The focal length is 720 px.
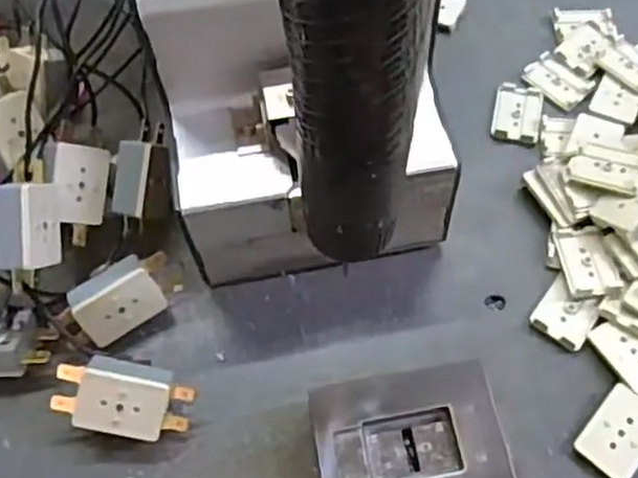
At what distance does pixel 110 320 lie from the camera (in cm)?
35.6

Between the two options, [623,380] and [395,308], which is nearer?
[623,380]

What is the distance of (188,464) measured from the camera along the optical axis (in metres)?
0.34

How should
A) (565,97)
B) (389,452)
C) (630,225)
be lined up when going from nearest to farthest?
(389,452), (630,225), (565,97)

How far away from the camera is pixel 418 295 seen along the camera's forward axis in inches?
14.83

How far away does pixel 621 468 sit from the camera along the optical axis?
323 millimetres

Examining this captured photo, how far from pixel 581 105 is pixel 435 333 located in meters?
0.17

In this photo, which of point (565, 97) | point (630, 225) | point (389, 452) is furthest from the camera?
point (565, 97)

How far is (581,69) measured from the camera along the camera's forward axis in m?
0.43

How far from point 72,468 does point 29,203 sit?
0.395 feet

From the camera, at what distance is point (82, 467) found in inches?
13.38

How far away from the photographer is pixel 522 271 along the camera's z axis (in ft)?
1.24

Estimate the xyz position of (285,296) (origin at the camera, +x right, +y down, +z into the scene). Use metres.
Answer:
(-0.017, 0.029, 0.377)

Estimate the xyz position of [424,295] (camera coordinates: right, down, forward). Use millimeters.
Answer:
(55, 29, 377)

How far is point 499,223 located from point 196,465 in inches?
7.76

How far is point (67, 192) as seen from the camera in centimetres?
35.5

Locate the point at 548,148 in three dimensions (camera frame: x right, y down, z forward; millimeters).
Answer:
(132, -52, 406)

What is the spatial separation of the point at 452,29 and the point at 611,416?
252 millimetres

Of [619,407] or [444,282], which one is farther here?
[444,282]

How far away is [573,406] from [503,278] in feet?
0.24

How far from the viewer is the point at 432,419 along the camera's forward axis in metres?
0.33

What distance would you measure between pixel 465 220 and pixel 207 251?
0.14m

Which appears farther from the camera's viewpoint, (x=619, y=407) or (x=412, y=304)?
(x=412, y=304)
